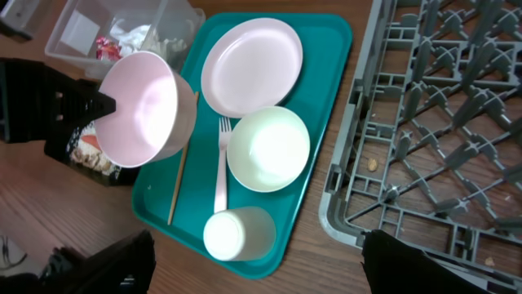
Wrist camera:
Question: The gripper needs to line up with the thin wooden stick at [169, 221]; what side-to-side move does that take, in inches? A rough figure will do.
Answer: 6 inches to the left

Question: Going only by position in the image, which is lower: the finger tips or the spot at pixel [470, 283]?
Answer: the spot at pixel [470, 283]

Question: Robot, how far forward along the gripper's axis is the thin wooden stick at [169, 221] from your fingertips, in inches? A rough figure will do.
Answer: 11 inches

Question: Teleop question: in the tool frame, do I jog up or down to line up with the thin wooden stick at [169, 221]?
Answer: down

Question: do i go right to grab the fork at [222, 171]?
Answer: no

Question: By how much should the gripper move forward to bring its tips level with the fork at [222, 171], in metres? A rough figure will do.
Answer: 0.30 metres

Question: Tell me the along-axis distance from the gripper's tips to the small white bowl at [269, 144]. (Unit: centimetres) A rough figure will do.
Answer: 30 centimetres

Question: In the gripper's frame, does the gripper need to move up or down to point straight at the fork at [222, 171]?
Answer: down

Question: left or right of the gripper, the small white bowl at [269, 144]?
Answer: right

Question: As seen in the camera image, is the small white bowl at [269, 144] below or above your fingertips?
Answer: above

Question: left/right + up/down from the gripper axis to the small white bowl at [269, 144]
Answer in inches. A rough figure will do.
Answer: 1 inch to the right; 4 inches down

